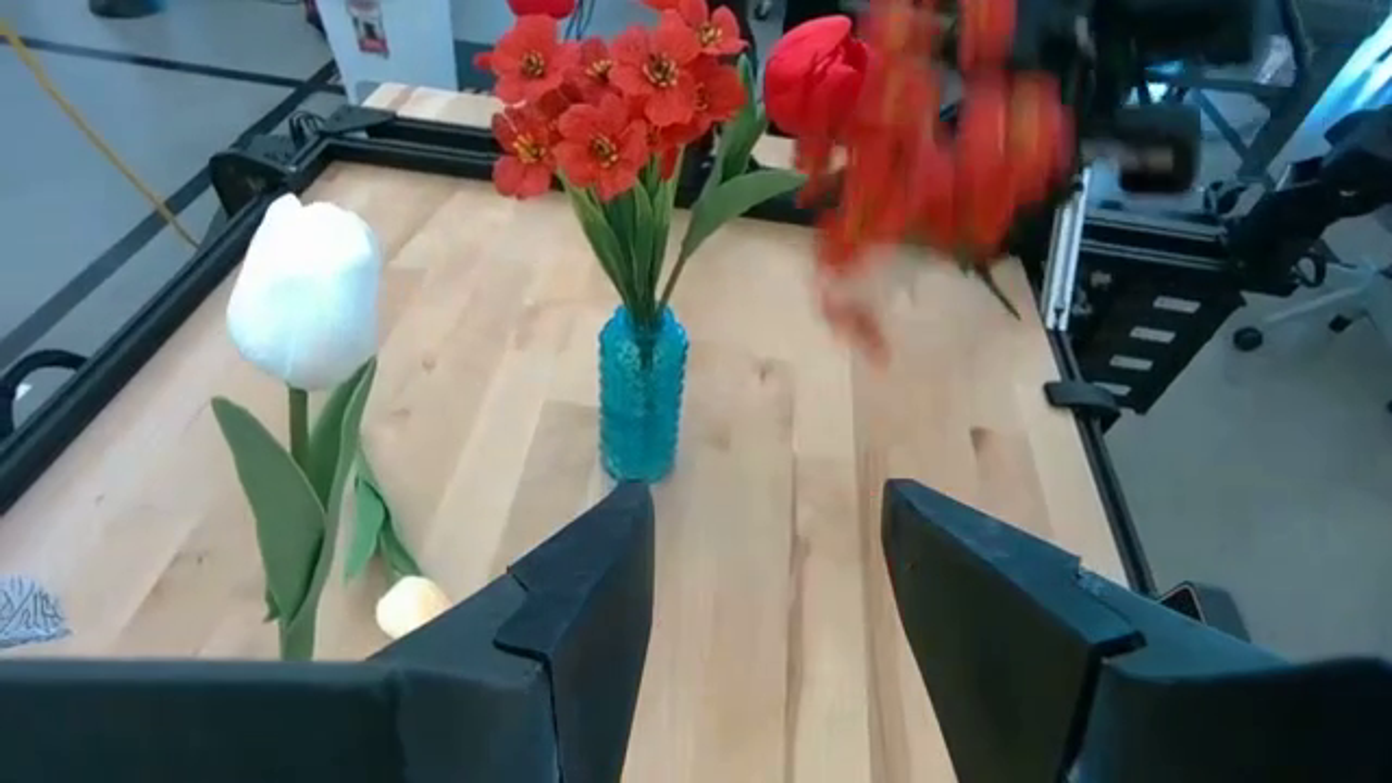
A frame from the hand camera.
If depth is the z coordinate along the optical axis, pointing away from the lens, is the depth of the broad green leaf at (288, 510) lower than that of the blue vase?
Answer:
yes
Reading this photo right to left, which comes first, the broad green leaf or the red flower at (601, 151)?
Answer:
the red flower
After mirroring the image top-to-bottom, which would appear higher, the blue vase or the broad green leaf?
Answer:
the broad green leaf
If the photo were flipped upside down, which of the blue vase or the red flower at (601, 151) would end up nearer the top edge?
Answer:
the blue vase
To tow the broad green leaf toward the nearer side edge of the picture, do you pull it right?
Answer:
no
Using a heat-style depth colormap where near is light and far is dark, would the blue vase or the broad green leaf be the darker patch? Answer the blue vase or the broad green leaf.
Answer:
the blue vase
